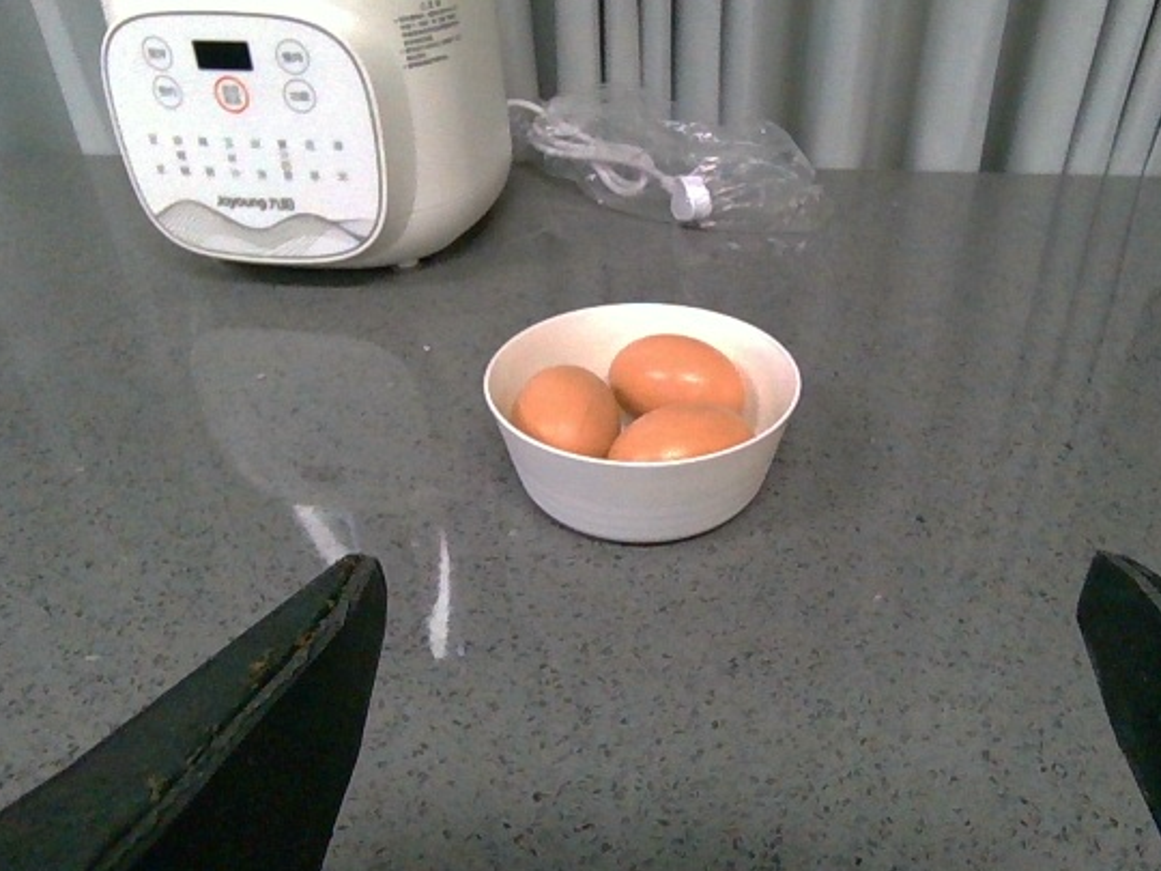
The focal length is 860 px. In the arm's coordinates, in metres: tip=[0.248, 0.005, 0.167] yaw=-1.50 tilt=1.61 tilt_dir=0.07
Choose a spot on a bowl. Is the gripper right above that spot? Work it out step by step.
Bowl: pixel (641, 484)
Going straight down, the gripper lands: below the image
Gap right in the image ≈ -0.013 m
Gap up in the image ≈ 0.157 m
Image right, in the arm's axes = (cos(yaw), sin(yaw)) = (cos(-1.50), sin(-1.50)) = (0.071, -0.997)
Image up, in the arm's axes = (-sin(yaw), cos(yaw)) = (0.997, 0.071)
Move = gap right × image right + gap up × image up = -0.013 × (0.071, -0.997) + 0.157 × (0.997, 0.071) = (0.156, 0.024) m
Target = tip + move = (0.248, 0.005) + (0.156, 0.024) = (0.404, 0.029) m
Length of the move = √(0.156² + 0.024²) = 0.158 m
Lined up (within 0.02 m)? 0.158 ≥ 0.02, so no
